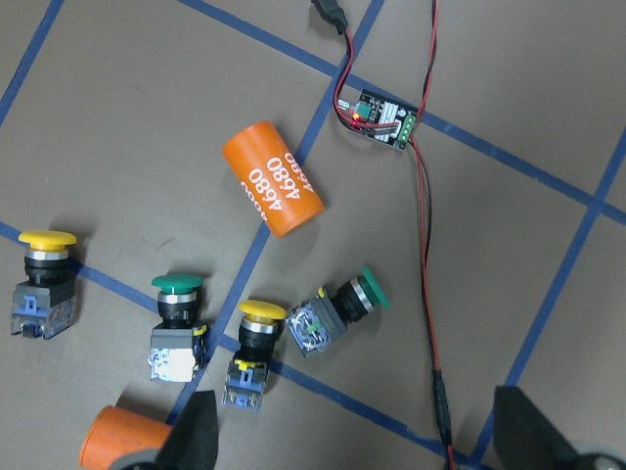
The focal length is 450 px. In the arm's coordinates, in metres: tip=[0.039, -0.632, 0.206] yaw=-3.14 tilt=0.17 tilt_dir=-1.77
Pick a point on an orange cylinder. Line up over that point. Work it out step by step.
Orange cylinder: at (272, 178)
Going straight down, the gripper lands at: (326, 324)
Offset right in the picture ≈ -0.038 m
Offset up in the picture ≈ 0.110 m
Picture right, in the arm's axes = (cos(yaw), sin(yaw)) = (cos(-3.14), sin(-3.14)) = (-1.000, -0.002)
Picture up, in the arm's axes = (-sin(yaw), cos(yaw)) = (0.002, -1.000)
Move = offset right * picture right + offset up * picture up = -0.038 * (-1.000, -0.002) + 0.110 * (0.002, -1.000) = (0.038, -0.110) m
New position = tip + move = (0.039, -0.632) + (0.038, -0.110) = (0.077, -0.742) m
Length of the move = sqrt(0.038^2 + (-0.110)^2) = 0.116 m
Already lined up (within 0.02 m)? 0.116 >= 0.02, so no
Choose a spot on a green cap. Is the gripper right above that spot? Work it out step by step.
Green cap: at (177, 284)
Going straight down, the gripper lands at: (326, 324)
Offset right in the picture ≈ -0.111 m
Offset up in the picture ≈ 0.033 m
Picture right, in the arm's axes = (cos(yaw), sin(yaw)) = (cos(-3.14), sin(-3.14)) = (-1.000, -0.002)
Picture up, in the arm's axes = (-sin(yaw), cos(yaw)) = (0.002, -1.000)
Move = offset right * picture right + offset up * picture up = -0.111 * (-1.000, -0.002) + 0.033 * (0.002, -1.000) = (0.111, -0.033) m
New position = tip + move = (0.039, -0.632) + (0.111, -0.033) = (0.150, -0.665) m
Length of the move = sqrt(0.111^2 + (-0.033)^2) = 0.116 m
Lined up (within 0.02 m)? 0.116 >= 0.02, so no
